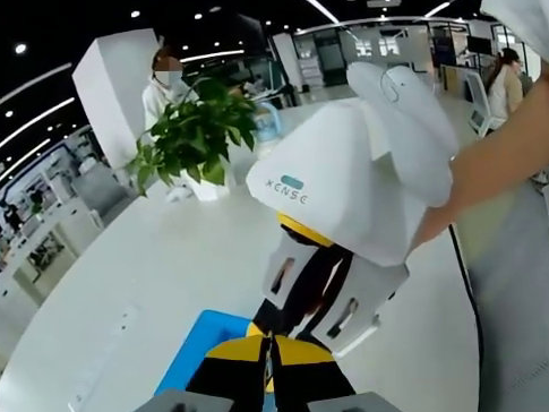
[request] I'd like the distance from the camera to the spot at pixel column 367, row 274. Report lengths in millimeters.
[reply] 132 mm
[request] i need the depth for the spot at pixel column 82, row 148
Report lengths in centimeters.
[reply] 331 cm
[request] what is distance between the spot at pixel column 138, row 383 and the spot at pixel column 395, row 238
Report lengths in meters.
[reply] 0.42 m
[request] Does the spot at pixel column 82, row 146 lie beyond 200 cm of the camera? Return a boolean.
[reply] true
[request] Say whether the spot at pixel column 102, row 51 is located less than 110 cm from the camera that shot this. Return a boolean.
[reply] false
